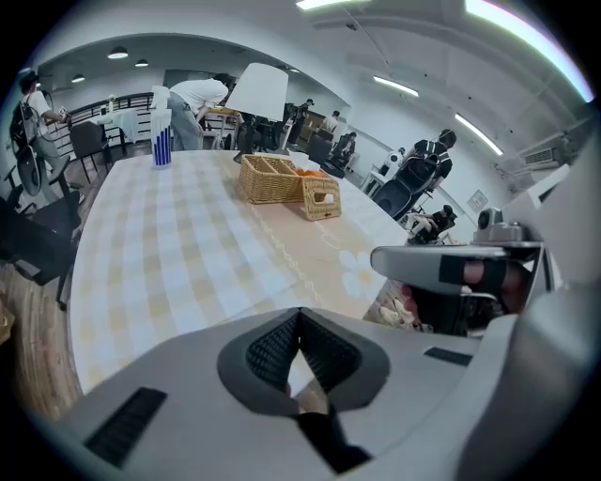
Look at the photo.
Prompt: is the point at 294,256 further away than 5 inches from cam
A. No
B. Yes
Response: B

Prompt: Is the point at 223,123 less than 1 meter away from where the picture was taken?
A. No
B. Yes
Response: A

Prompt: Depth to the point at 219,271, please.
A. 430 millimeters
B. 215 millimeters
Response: B

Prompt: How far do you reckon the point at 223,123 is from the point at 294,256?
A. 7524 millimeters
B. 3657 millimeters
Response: B

